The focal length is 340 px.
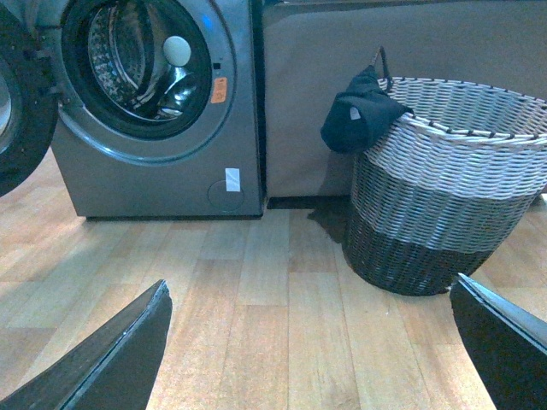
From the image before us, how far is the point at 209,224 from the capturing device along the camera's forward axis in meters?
1.049

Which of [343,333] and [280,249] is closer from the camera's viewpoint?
[343,333]

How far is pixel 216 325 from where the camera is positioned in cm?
74.1

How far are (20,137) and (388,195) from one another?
82.3 centimetres

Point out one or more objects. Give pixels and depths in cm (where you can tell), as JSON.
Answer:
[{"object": "clothes", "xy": [360, 120]}, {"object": "wicker basket", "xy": [436, 196], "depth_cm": 65.4}]

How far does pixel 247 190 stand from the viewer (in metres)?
1.020

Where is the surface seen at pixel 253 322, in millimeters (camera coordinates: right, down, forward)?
(-45, 250, 747)

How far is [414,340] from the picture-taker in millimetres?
694

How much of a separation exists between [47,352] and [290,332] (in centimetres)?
50.0

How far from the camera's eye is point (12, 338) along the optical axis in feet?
2.374

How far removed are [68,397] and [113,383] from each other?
13 millimetres

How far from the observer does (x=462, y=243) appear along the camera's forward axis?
27.07 inches

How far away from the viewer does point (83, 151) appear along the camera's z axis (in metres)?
0.951

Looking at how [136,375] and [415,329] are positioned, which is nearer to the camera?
[136,375]

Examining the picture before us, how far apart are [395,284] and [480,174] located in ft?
1.027

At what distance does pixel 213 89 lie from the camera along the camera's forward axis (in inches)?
34.11

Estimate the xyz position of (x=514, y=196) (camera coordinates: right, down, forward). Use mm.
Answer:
(444, -24, 623)
